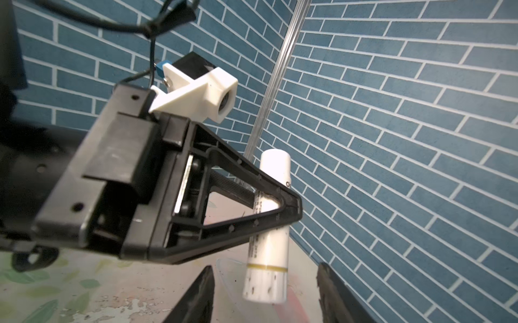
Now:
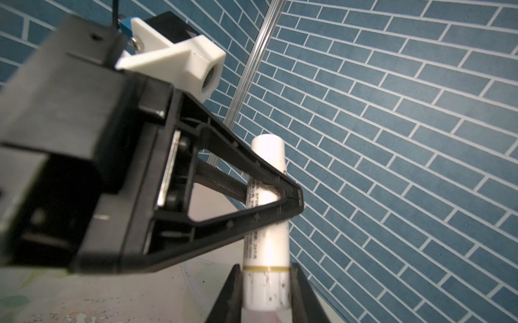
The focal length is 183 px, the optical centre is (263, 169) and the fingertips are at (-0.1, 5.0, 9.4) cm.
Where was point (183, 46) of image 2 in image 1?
[201, 80]
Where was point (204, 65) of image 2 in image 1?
[218, 93]
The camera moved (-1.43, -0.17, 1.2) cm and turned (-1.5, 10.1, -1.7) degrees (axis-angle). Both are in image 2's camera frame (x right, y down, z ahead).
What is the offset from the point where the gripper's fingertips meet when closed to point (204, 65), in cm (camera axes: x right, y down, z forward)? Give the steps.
In image 1: (218, 93)
Lens distortion: small, but non-square pixels can throw off triangulation
Estimated depth ≈ 11.9 cm
Right of the camera ≈ -3.9 cm
Down from the camera ≈ -6.4 cm
Offset = (right, down, depth) - fingertips = (-3.9, -6.4, 11.9) - (-0.1, 5.0, 9.4) = (-3.8, -11.4, 2.5) cm
Between the fingers? no
